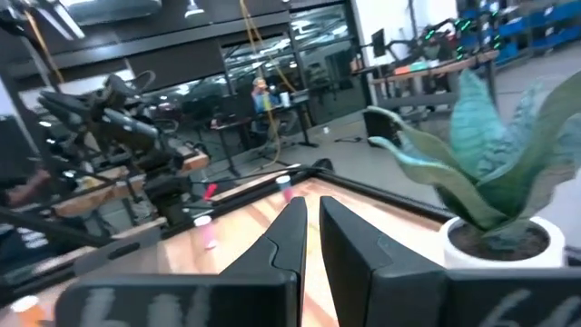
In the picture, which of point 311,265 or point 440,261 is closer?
point 440,261

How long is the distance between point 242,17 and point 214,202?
480.2cm

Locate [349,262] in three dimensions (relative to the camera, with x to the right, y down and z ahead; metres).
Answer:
(0.015, 0.024, 0.072)

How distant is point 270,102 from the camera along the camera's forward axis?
4718mm

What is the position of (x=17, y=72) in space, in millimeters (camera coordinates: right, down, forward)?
(-3433, -1125, 3691)

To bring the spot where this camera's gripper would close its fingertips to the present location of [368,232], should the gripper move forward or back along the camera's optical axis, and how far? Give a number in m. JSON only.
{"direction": "back", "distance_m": 0.033}

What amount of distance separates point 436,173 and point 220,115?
457.4cm

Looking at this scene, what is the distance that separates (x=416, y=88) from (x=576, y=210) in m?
2.33

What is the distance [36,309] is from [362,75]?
5561 millimetres

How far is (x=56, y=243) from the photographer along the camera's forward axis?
1630mm

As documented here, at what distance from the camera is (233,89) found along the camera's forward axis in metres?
4.92

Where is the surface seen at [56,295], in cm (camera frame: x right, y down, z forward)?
(-45.4, 26.2, 57.0)

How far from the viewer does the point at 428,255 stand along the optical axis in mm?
388

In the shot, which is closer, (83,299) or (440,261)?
(83,299)

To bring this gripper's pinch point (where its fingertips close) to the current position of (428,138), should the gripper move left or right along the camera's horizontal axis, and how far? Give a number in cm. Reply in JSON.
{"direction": "right", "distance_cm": 10.5}

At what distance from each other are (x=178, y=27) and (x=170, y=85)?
90.4 cm

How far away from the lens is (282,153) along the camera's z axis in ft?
16.44

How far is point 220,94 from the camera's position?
484.6 cm

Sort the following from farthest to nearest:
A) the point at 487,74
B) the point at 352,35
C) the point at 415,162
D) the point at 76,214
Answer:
1. the point at 352,35
2. the point at 487,74
3. the point at 76,214
4. the point at 415,162

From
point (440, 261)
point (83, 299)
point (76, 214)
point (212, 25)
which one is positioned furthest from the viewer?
point (212, 25)

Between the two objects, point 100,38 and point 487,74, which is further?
point 100,38

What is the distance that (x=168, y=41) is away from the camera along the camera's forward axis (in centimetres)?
451.0

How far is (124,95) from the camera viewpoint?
0.54 meters

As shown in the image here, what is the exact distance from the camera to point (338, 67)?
549.3 cm

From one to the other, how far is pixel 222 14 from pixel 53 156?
392.8 cm

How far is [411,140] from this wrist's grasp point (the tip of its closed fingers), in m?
0.18

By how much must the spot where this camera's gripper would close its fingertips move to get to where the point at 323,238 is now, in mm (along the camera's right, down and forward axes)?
(0, 6, -14)
